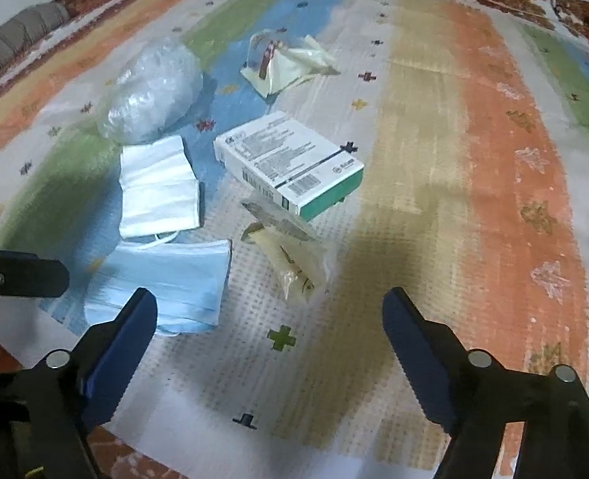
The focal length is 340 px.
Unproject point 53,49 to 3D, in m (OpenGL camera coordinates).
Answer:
(-0.516, 0.398, -0.497)

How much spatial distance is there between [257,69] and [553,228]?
0.327 m

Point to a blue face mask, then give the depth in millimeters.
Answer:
[169, 286], 188 millimeters

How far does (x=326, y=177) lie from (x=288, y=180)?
0.027 metres

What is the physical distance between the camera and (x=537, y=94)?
344mm

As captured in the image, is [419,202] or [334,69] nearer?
[419,202]

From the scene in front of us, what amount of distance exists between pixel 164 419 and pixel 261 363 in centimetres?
6.6

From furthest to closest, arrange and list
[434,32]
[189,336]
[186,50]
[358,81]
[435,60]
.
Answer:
[434,32] > [435,60] > [358,81] > [186,50] > [189,336]

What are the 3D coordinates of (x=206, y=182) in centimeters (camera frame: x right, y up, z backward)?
(-7.1, 4.5, -26.3)

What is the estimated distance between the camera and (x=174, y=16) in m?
0.500

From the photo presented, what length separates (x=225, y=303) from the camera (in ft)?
0.667

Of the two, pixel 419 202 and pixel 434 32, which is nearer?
pixel 419 202

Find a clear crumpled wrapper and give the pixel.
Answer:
(292,253)

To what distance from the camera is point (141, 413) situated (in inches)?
6.37

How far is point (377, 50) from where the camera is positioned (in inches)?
14.95

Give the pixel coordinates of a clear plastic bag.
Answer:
(155, 89)

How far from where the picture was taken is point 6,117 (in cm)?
35.0

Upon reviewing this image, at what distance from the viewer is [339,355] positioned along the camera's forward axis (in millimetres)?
185

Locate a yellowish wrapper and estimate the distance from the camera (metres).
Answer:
(289, 65), 0.311 metres

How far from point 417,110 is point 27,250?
397 millimetres

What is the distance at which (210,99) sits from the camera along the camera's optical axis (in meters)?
0.334
